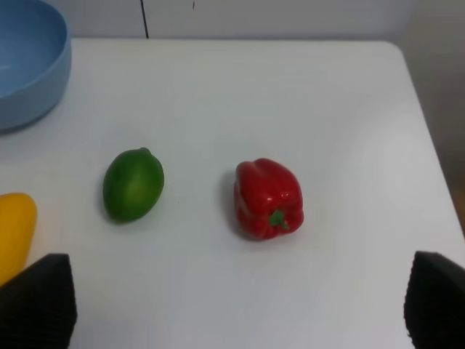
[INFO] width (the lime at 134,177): 6 cm
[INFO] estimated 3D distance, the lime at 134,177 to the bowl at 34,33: 27 cm
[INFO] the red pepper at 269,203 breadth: 7 cm
